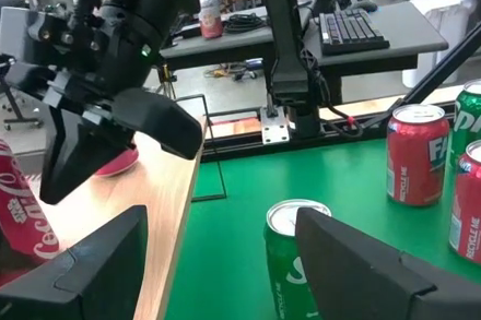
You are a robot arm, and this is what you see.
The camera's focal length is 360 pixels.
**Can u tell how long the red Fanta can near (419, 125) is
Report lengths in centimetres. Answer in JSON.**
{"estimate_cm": 12.9}

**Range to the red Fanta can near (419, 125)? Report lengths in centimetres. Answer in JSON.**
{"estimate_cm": 41.1}

